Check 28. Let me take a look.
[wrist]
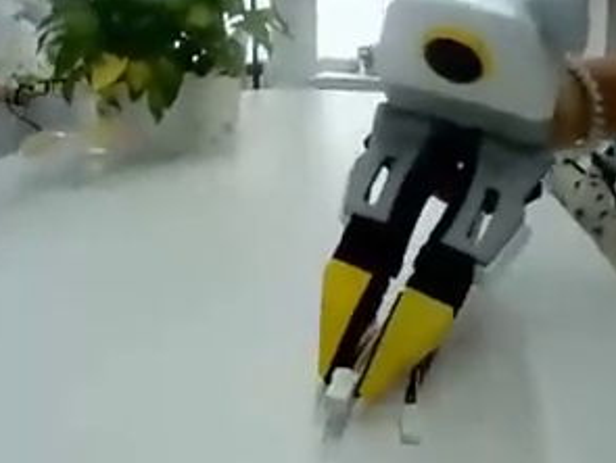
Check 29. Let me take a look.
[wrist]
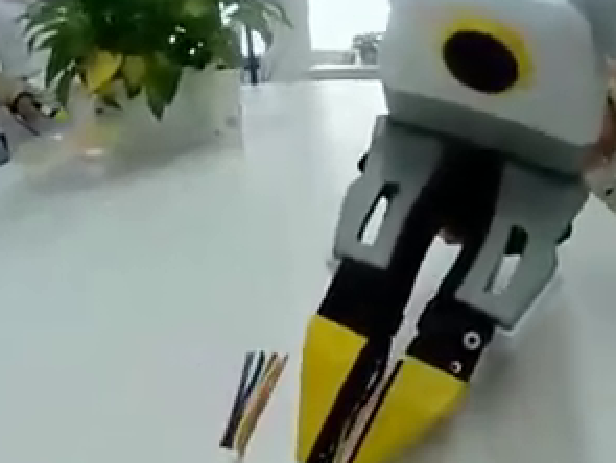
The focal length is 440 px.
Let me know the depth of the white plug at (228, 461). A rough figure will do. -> About 0.13 meters.
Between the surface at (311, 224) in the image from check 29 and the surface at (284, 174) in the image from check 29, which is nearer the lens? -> The surface at (311, 224) in the image from check 29.
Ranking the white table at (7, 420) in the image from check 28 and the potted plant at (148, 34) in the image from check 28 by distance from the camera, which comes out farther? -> The potted plant.
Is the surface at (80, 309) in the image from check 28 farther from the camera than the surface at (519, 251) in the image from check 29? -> Yes.
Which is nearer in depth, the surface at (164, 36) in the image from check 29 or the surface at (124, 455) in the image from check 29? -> The surface at (124, 455) in the image from check 29.
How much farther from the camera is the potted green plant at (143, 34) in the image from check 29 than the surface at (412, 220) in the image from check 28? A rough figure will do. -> 0.33 meters.
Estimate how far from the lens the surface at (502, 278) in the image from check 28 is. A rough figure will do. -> About 0.29 meters.
